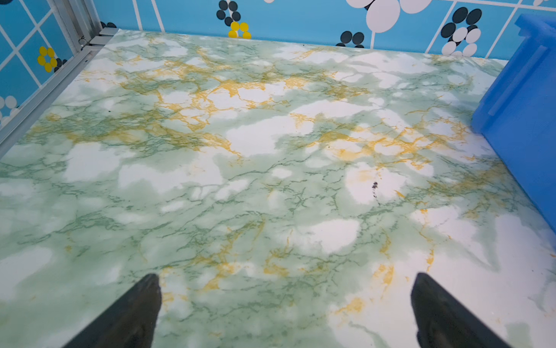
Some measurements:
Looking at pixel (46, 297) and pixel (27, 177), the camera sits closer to pixel (46, 297).
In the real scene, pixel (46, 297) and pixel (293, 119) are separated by 9.2 inches, point to point.
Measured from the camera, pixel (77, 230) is 7.3 inches away.
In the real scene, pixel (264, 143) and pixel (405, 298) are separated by 6.4 inches, point to point.
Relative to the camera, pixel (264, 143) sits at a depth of 10.0 inches.
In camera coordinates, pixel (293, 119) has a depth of 11.0 inches.
